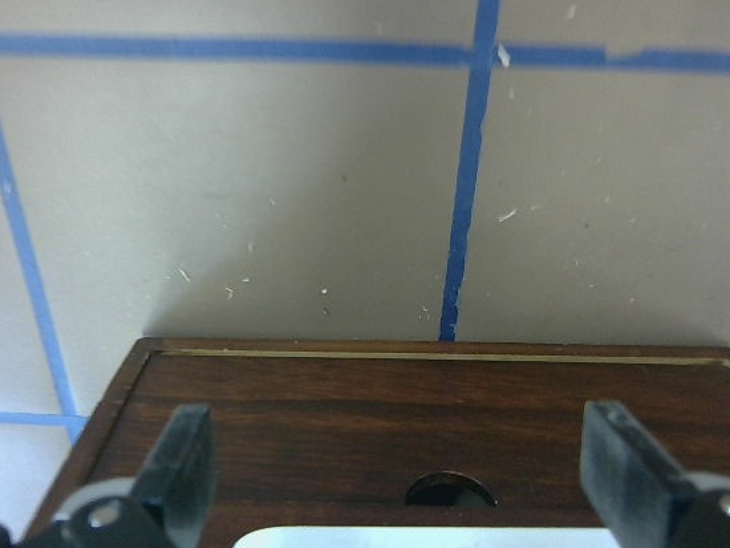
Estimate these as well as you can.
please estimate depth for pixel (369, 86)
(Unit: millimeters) 286mm
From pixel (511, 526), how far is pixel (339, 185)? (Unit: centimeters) 17.4cm
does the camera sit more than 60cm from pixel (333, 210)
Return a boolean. False
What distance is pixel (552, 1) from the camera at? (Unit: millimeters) 266mm
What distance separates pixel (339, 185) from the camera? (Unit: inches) 12.2in
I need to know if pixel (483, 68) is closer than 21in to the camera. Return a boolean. True
